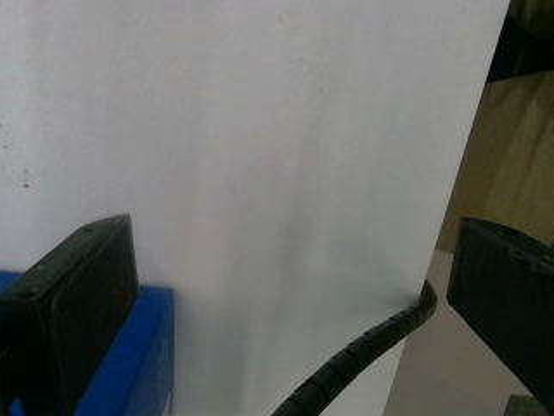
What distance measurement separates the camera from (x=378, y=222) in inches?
8.19

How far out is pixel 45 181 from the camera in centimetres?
18.9

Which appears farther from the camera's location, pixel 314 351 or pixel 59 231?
pixel 314 351

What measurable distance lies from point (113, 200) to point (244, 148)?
0.247 ft

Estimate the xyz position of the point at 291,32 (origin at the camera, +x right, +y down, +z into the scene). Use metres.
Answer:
(0.006, -0.082, 0.175)

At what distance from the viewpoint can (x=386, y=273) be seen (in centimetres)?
21.8

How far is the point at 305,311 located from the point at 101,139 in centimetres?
14.7

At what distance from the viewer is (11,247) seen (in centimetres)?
20.0

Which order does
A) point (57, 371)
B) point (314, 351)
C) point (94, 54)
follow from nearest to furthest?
point (57, 371), point (94, 54), point (314, 351)

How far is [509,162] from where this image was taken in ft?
1.037

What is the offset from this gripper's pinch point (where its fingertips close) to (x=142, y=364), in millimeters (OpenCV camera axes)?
(-60, 60, 44)

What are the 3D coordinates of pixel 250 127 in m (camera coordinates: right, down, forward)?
(-0.014, -0.040, 0.187)

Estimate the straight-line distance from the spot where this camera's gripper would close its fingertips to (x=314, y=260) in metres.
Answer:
0.103

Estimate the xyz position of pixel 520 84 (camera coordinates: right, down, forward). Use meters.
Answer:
(0.216, -0.110, 0.346)

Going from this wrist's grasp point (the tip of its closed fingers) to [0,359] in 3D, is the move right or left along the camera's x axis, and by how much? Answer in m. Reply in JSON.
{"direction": "left", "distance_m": 0.048}

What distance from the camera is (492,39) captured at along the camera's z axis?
182 millimetres

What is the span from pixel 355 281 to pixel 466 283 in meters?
0.130

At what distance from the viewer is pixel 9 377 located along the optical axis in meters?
0.060

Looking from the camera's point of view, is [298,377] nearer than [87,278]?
No

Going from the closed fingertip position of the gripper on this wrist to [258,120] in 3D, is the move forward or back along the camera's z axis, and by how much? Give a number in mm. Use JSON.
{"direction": "forward", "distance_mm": 73}

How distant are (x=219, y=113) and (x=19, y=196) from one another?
0.379 feet

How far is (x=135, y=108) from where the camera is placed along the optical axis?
18.1cm

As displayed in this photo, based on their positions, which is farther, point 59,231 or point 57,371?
point 59,231

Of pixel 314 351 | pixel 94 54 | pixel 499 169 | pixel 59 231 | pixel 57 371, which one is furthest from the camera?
pixel 499 169

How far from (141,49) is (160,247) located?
0.101 meters

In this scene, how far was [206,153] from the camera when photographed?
190 mm

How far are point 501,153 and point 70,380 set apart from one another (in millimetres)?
345
